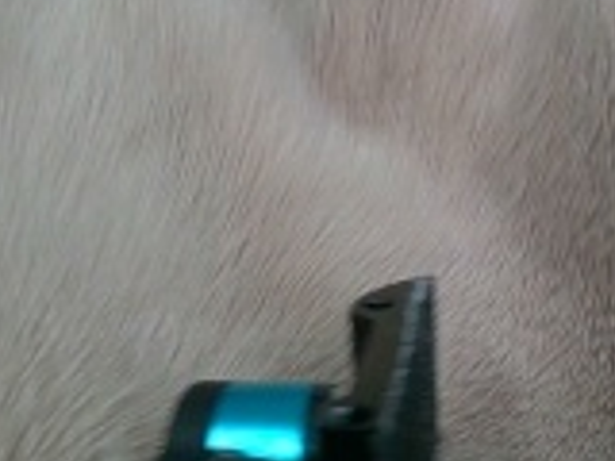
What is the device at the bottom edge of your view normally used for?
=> It is normally used for grasping and holding objects.
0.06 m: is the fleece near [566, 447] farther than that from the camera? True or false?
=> true
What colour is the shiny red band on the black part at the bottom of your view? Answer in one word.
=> Blue
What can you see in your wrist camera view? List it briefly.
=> Fuzzy fabric and part of a gripper
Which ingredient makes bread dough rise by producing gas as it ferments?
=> Yeast
